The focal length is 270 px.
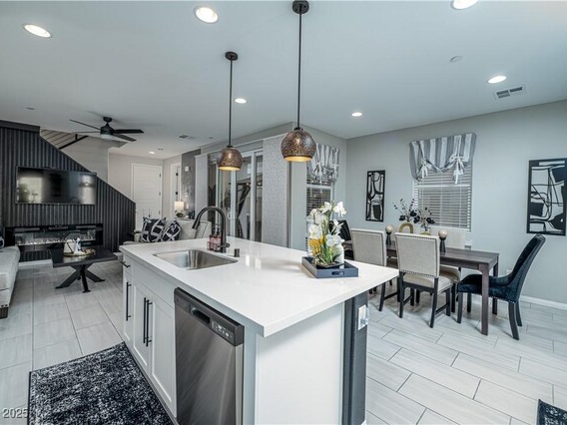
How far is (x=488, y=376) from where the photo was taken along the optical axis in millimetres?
2034

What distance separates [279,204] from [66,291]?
3283mm

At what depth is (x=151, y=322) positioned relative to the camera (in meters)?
1.77

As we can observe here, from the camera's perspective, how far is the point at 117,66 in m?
2.81

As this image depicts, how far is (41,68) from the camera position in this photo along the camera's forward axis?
2.88m

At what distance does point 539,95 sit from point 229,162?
3753 millimetres

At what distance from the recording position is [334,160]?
5.25 m

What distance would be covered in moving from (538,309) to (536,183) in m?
1.61

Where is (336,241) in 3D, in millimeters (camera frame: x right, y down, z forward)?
(301, 164, 1521)

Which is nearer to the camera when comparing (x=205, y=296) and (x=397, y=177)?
(x=205, y=296)

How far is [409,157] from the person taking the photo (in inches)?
183

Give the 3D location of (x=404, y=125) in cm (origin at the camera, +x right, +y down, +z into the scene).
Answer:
(205, -148, 455)

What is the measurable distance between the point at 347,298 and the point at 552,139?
3.99 m

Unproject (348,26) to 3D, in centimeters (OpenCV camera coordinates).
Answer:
(50, -143, 207)

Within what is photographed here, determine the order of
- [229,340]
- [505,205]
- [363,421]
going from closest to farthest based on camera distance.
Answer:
[229,340] < [363,421] < [505,205]

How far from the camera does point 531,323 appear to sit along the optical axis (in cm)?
293

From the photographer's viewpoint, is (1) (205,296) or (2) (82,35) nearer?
(1) (205,296)

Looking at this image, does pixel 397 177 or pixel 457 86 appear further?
pixel 397 177

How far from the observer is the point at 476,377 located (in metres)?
2.03

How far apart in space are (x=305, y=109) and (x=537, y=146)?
3.10 meters

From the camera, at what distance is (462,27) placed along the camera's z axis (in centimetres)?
203

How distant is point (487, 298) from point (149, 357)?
3.07 meters

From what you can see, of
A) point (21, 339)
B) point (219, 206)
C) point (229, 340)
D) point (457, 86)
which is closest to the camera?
point (229, 340)
